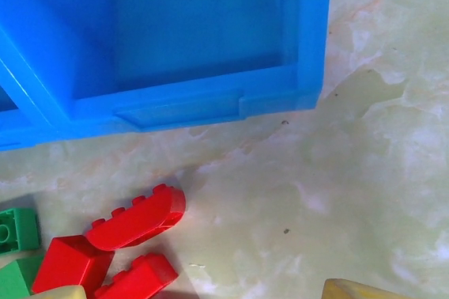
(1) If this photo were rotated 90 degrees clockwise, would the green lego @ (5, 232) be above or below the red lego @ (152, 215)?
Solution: above
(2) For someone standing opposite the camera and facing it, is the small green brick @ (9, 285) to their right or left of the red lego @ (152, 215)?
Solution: right
